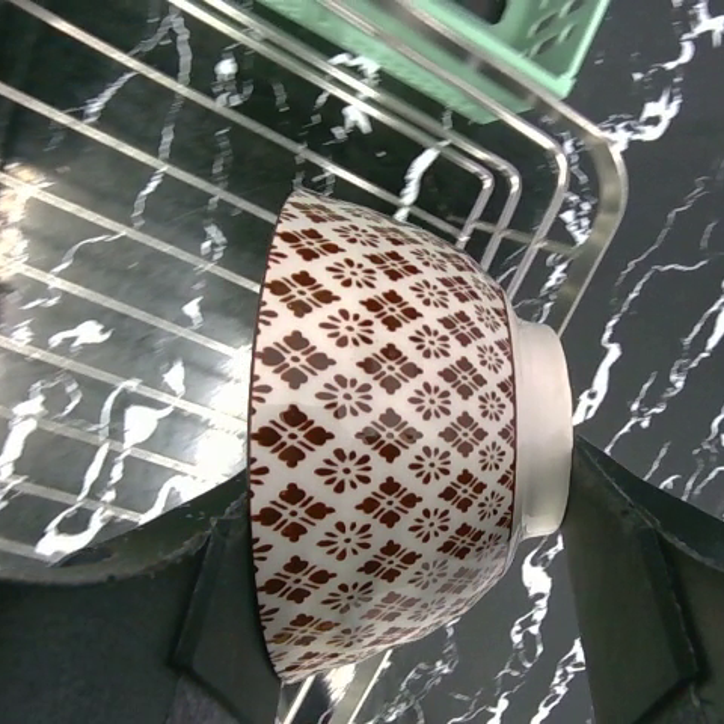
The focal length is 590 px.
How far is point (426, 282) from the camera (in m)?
0.112
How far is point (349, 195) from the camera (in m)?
0.275
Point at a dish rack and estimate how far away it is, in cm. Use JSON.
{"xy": [0, 489], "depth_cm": 27.5}
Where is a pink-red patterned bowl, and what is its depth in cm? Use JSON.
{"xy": [412, 408], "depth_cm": 9.8}
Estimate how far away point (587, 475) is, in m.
0.117
